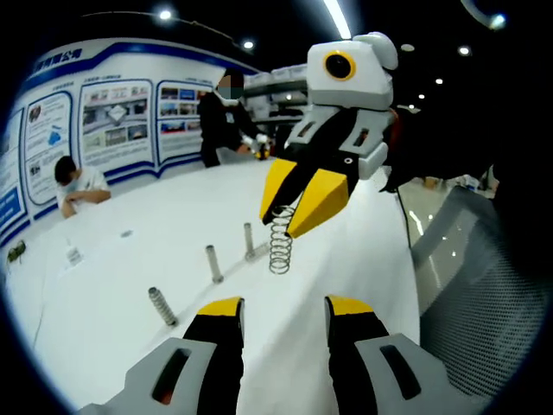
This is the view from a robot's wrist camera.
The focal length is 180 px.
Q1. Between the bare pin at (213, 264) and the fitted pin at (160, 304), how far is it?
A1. Straight line: 9.4 cm.

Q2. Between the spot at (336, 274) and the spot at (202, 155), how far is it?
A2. Straight line: 150.4 cm.

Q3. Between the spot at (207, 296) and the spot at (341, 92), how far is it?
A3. Straight line: 27.4 cm.

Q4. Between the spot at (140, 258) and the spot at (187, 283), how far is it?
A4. Straight line: 13.6 cm.

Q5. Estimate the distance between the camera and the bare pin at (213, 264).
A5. 22.4 cm or so.

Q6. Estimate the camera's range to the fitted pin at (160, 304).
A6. 14.1 cm, roughly.

